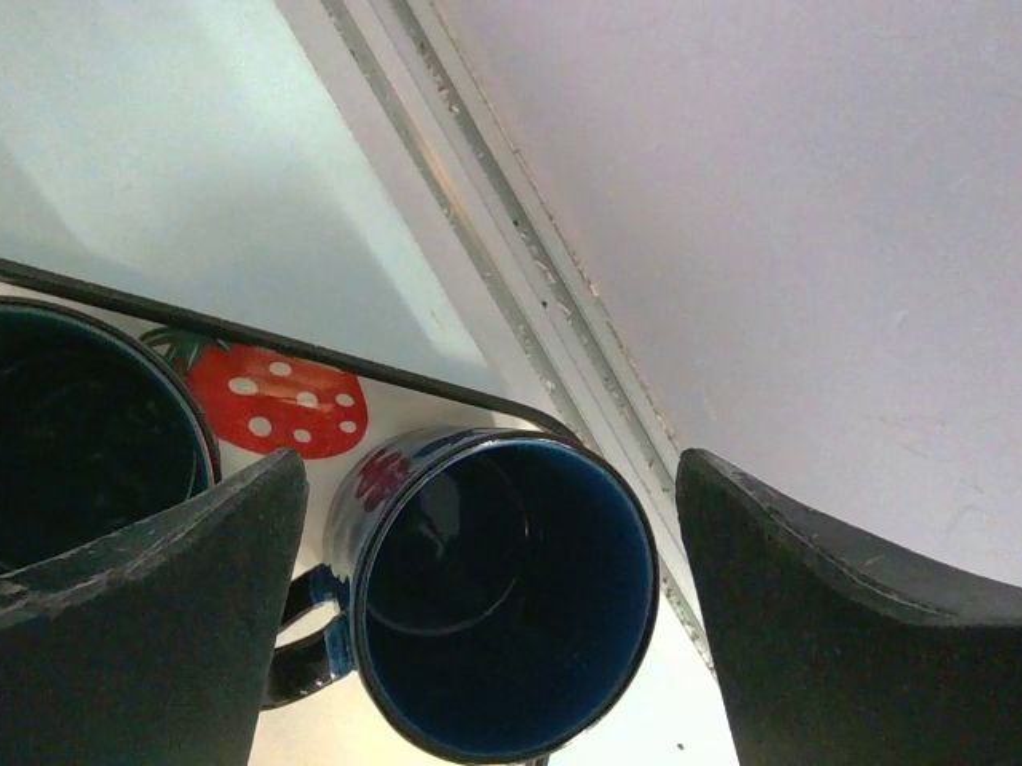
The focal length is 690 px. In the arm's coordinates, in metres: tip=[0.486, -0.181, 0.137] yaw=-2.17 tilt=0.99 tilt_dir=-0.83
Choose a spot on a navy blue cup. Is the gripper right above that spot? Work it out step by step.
Navy blue cup: pixel (484, 575)
Where the gripper would land: (414, 453)
Error right in the image ≈ 0.037 m
Error up in the image ≈ -0.049 m
Image right, in the arm's axes = (cos(yaw), sin(yaw)) = (cos(-2.17), sin(-2.17)) = (-0.564, -0.826)
Image up, in the arm's axes = (-sin(yaw), cos(yaw)) = (0.826, -0.564)
Move = error right × image right + error up × image up = 0.037 × (-0.564, -0.826) + (-0.049) × (0.826, -0.564) = (-0.061, -0.003) m
Goal = tip + move = (0.486, -0.181) + (-0.061, -0.003) = (0.425, -0.184) m
Length of the move = √((-0.061)² + (-0.003)²) = 0.061 m
Lined up (within 0.02 m)? 0.061 ≥ 0.02, so no
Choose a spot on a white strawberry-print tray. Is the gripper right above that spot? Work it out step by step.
White strawberry-print tray: pixel (281, 399)
Where the gripper would land: (414, 453)
Error right in the image ≈ -0.040 m
Error up in the image ≈ 0.018 m
Image right, in the arm's axes = (cos(yaw), sin(yaw)) = (cos(-2.17), sin(-2.17)) = (-0.564, -0.826)
Image up, in the arm's axes = (-sin(yaw), cos(yaw)) = (0.826, -0.564)
Move = error right × image right + error up × image up = -0.040 × (-0.564, -0.826) + 0.018 × (0.826, -0.564) = (0.037, 0.023) m
Goal = tip + move = (0.486, -0.181) + (0.037, 0.023) = (0.523, -0.158) m
Length of the move = √(0.037² + 0.023²) = 0.044 m
Lined up (within 0.02 m)? 0.044 ≥ 0.02, so no
